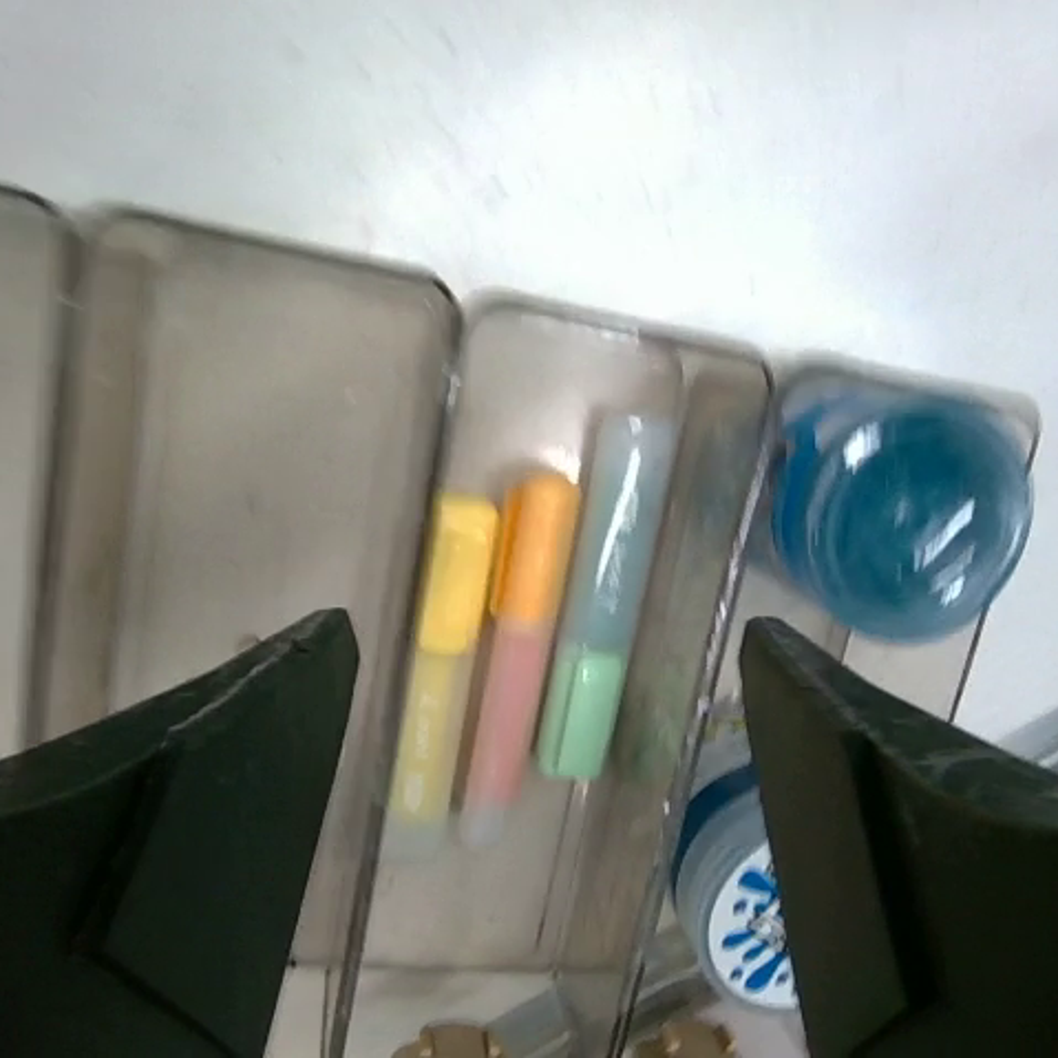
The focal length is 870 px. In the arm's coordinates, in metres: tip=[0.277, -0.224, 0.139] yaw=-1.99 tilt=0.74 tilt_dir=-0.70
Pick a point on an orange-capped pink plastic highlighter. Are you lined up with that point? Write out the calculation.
Orange-capped pink plastic highlighter: pixel (540, 506)
Where the gripper would land, going straight down: (469, 528)
Offset right in the picture ~ 0.021 m
Offset up in the picture ~ 0.006 m
Picture right, in the arm's axes = (cos(yaw), sin(yaw)) = (cos(-1.99), sin(-1.99)) = (-0.407, -0.913)
Picture up, in the arm's axes = (-sin(yaw), cos(yaw)) = (0.913, -0.407)
Move = offset right * picture right + offset up * picture up = 0.021 * (-0.407, -0.913) + 0.006 * (0.913, -0.407) = (-0.003, -0.022) m
New position = tip + move = (0.277, -0.224) + (-0.003, -0.022) = (0.274, -0.246) m
Distance to move = sqrt((-0.003)**2 + (-0.022)**2) = 0.022 m
Lined up (within 0.02 m)? 0.022 >= 0.02, so no
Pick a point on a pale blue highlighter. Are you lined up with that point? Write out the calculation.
Pale blue highlighter: pixel (632, 449)
Where the gripper would land, going straight down: (469, 528)
Offset right in the picture ~ 0.054 m
Offset up in the picture ~ 0.021 m
Picture right, in the arm's axes = (cos(yaw), sin(yaw)) = (cos(-1.99), sin(-1.99)) = (-0.407, -0.913)
Picture up, in the arm's axes = (-sin(yaw), cos(yaw)) = (0.913, -0.407)
Move = offset right * picture right + offset up * picture up = 0.054 * (-0.407, -0.913) + 0.021 * (0.913, -0.407) = (-0.003, -0.058) m
New position = tip + move = (0.277, -0.224) + (-0.003, -0.058) = (0.274, -0.282) m
Distance to move = sqrt((-0.003)**2 + (-0.058)**2) = 0.058 m
Lined up (within 0.02 m)? 0.058 >= 0.02, so no
